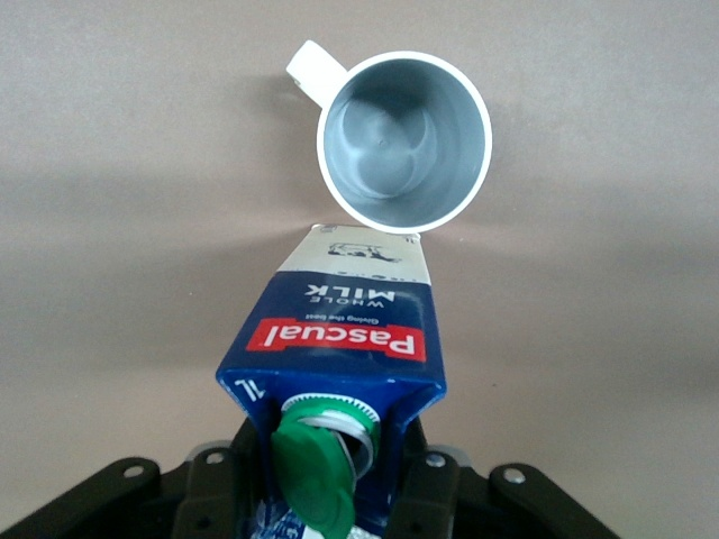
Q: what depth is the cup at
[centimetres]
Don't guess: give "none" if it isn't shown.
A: It's 28.7 cm away.
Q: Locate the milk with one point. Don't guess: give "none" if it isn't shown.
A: (x=338, y=336)
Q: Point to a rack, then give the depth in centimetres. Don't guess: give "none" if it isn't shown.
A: none
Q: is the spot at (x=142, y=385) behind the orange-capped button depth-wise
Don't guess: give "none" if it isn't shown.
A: none
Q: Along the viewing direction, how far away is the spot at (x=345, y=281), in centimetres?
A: I'd estimate 18.5 cm.
